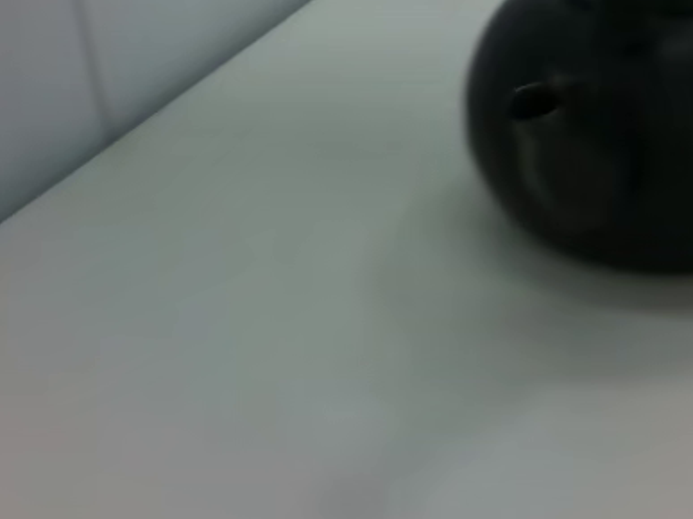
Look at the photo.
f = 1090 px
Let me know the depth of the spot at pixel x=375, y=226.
Maybe 41.3 cm.
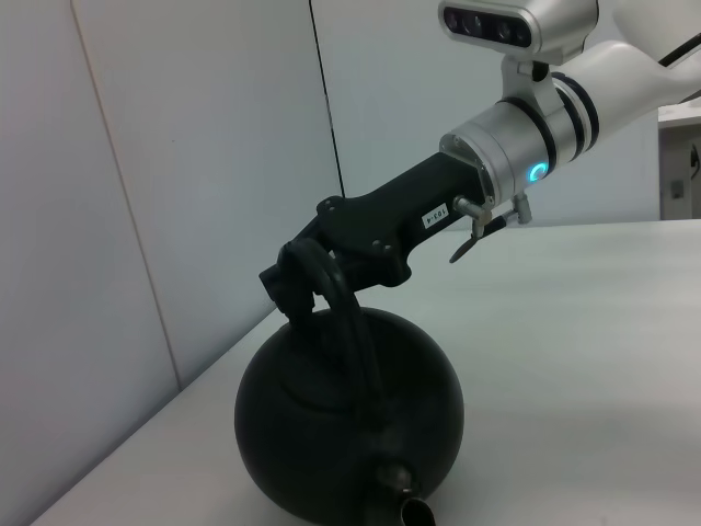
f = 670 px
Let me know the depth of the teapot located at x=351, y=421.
Maybe 34.5 cm.
